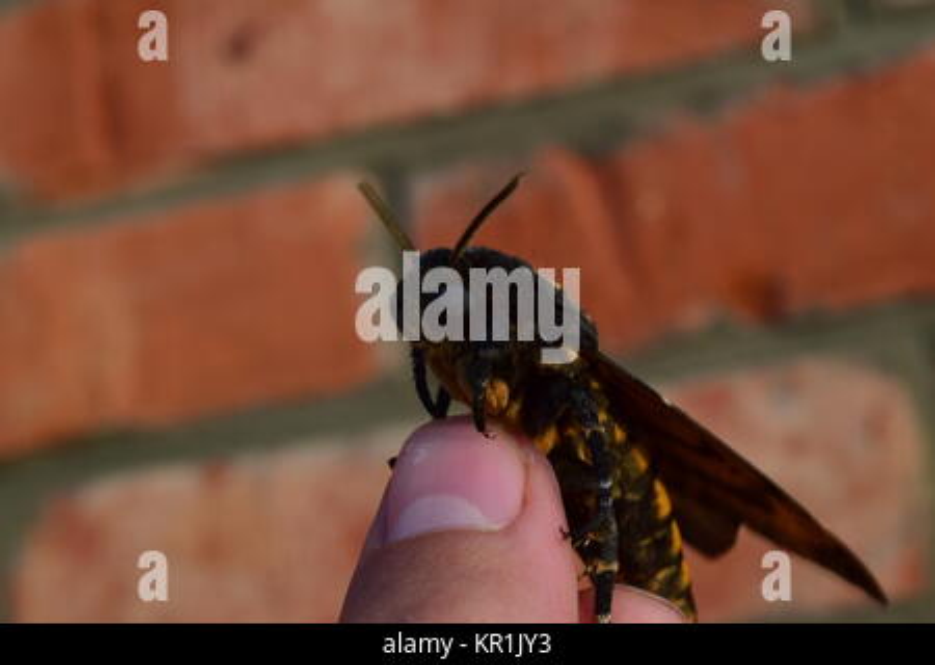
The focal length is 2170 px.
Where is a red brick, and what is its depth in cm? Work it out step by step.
Position in the image: (312, 545)
Edges: (19, 557), (923, 464)
Apparent span = √((923 - 19)² + (557 - 464)²) = 909 px
Physical span ≈ 22.5 cm
Distance from the camera = focal length · physical span / apparent span = 2170 · 22.5 / 909 = 53.7 cm
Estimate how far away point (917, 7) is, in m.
0.499
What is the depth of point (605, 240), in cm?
51.2
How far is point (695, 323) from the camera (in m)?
0.517
